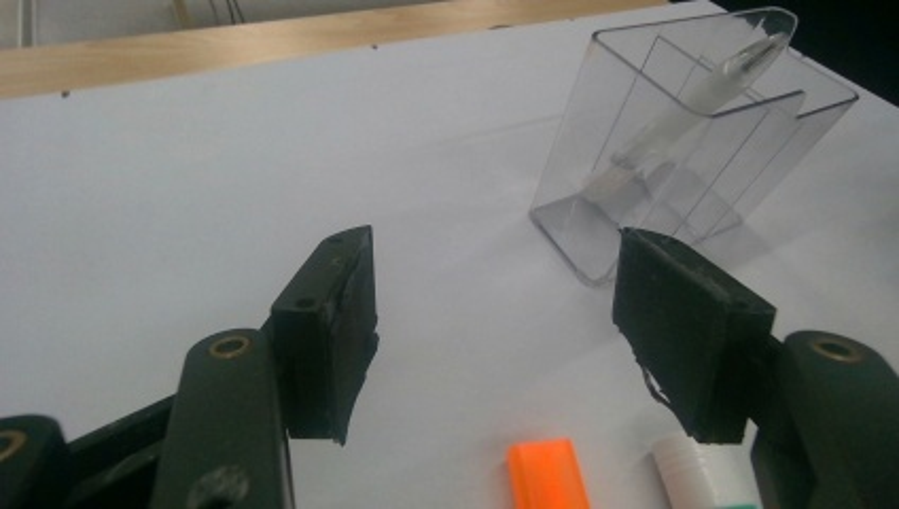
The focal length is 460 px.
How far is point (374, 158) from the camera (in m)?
0.272
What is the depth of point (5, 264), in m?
0.198
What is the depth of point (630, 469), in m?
0.175
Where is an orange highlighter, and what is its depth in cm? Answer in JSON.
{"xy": [548, 482], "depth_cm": 15.5}
